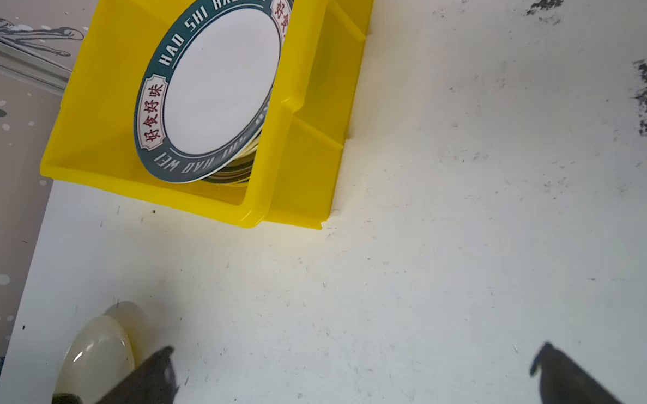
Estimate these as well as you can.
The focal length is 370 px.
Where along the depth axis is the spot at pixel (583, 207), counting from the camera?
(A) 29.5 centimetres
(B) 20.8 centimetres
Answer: B
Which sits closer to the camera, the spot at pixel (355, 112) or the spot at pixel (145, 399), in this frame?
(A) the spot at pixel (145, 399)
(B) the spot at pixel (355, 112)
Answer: A
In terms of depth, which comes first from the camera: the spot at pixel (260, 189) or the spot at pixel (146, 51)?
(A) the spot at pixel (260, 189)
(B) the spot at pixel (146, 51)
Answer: A
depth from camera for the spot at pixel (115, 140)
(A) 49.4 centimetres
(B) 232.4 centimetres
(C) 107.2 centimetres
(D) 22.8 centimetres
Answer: A
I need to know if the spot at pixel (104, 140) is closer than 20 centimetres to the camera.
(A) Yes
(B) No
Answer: B
